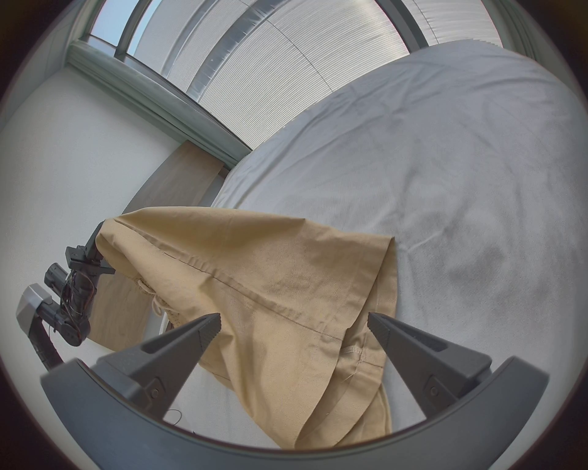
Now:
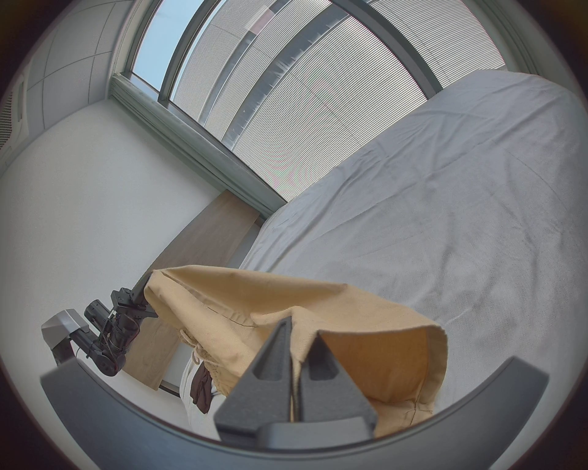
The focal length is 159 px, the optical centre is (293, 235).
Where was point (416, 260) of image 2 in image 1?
[375, 183]
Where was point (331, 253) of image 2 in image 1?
[288, 188]
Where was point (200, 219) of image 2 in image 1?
[160, 174]
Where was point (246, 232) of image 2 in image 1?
[209, 184]
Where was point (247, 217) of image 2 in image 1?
[210, 168]
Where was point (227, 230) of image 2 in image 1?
[189, 184]
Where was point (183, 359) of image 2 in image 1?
[157, 322]
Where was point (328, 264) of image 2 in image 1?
[283, 199]
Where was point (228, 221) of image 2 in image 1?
[190, 174]
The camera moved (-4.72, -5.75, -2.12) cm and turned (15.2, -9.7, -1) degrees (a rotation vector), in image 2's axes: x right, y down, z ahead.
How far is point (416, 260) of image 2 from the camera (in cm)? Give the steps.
In image 1: (375, 183)
Lens distortion: too large to triangulate
Depth ≈ 21.4 cm
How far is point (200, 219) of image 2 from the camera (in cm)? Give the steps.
In image 1: (160, 174)
Lens distortion: too large to triangulate
Depth ≈ 108.4 cm
